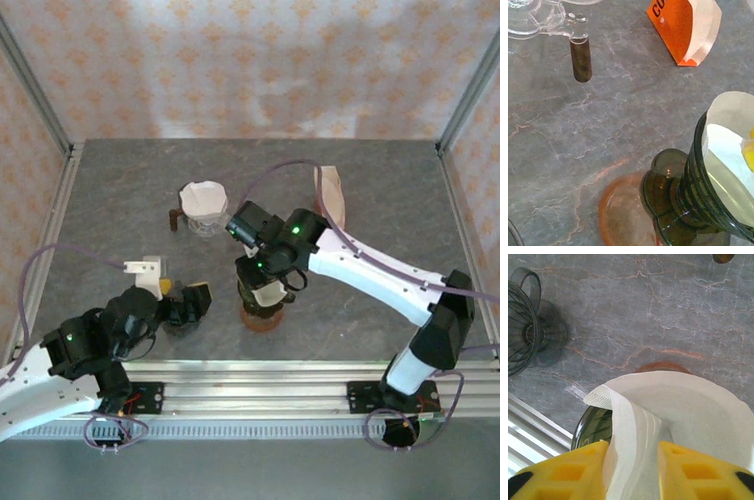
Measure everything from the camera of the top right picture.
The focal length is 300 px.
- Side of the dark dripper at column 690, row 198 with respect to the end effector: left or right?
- right
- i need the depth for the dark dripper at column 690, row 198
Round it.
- approx. 21 cm
